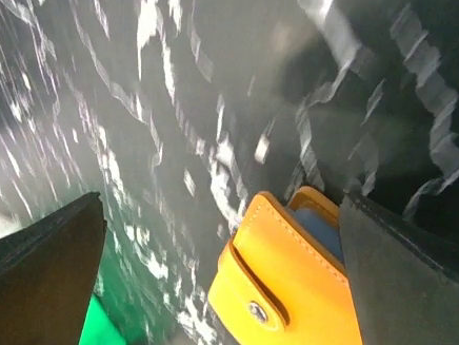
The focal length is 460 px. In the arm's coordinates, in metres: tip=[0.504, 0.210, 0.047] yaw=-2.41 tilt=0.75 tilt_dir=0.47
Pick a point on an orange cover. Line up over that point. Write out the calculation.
Orange cover: pixel (279, 289)
Going straight down, the gripper lands at: (272, 153)
Offset right in the image ~ 0.024 m
Offset up in the image ~ -0.035 m
Image right, in the arm's axes = (cos(yaw), sin(yaw)) = (cos(-2.41), sin(-2.41)) = (-0.744, -0.668)
Image up, in the arm's axes = (-sin(yaw), cos(yaw)) = (0.668, -0.744)
Move = offset right * image right + offset up * image up = 0.024 * (-0.744, -0.668) + (-0.035) * (0.668, -0.744) = (-0.041, 0.010) m
Target = tip + move = (0.504, 0.210) + (-0.041, 0.010) = (0.463, 0.220) m
Distance to move = sqrt((-0.041)**2 + 0.010**2) = 0.042 m
Lined up already (within 0.02 m)? 0.042 >= 0.02, so no
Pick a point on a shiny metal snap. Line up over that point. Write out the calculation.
Shiny metal snap: pixel (257, 312)
Going straight down, the gripper lands at: (272, 153)
Offset right in the image ~ 0.018 m (measured in the arm's xy plane; from this camera angle, the point appears left of the landing spot)
Offset up in the image ~ -0.054 m
Image right, in the arm's axes = (cos(yaw), sin(yaw)) = (cos(-2.41), sin(-2.41)) = (-0.744, -0.668)
Image up, in the arm's axes = (-sin(yaw), cos(yaw)) = (0.668, -0.744)
Move = offset right * image right + offset up * image up = 0.018 * (-0.744, -0.668) + (-0.054) * (0.668, -0.744) = (-0.049, 0.028) m
Target = tip + move = (0.504, 0.210) + (-0.049, 0.028) = (0.455, 0.238) m
Distance to move = sqrt((-0.049)**2 + 0.028**2) = 0.056 m
Lined up already (within 0.02 m)? 0.056 >= 0.02, so no
